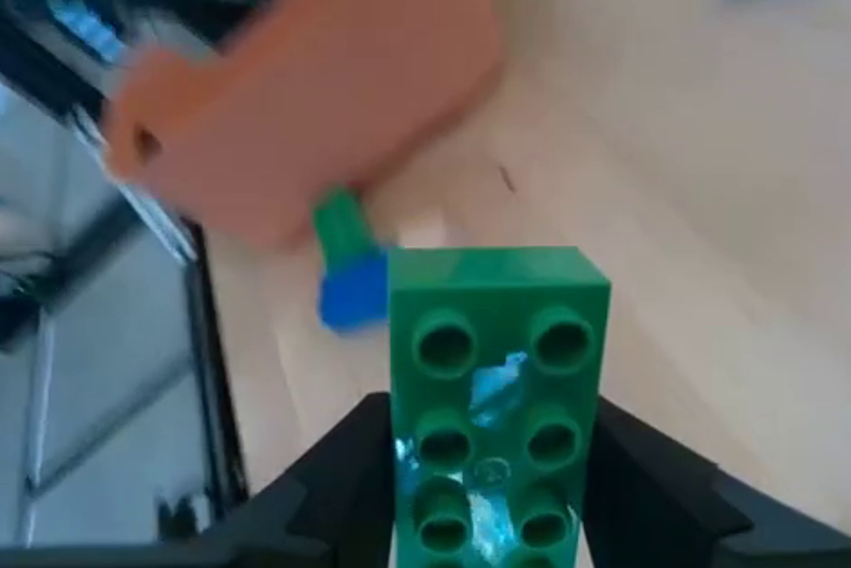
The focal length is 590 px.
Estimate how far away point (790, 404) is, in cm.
21.4
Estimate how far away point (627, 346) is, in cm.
25.9
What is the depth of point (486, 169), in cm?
35.9
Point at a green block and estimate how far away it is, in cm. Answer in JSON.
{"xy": [495, 308], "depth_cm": 7.9}
